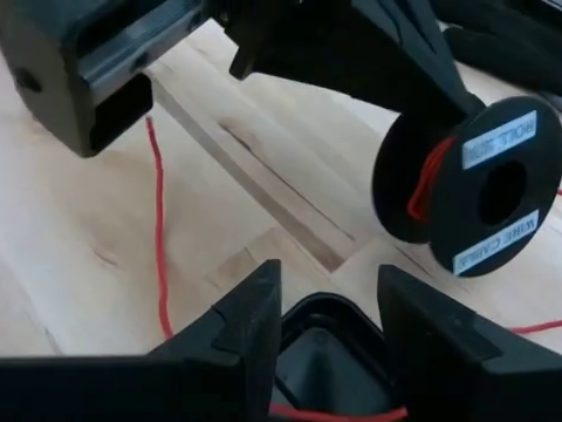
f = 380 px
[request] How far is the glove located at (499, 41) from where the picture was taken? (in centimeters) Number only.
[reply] 28.0
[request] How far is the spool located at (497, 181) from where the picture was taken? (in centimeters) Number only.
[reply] 14.0
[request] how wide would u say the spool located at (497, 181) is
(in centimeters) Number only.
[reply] 7.2
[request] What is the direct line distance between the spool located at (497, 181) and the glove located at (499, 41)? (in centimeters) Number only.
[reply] 19.7
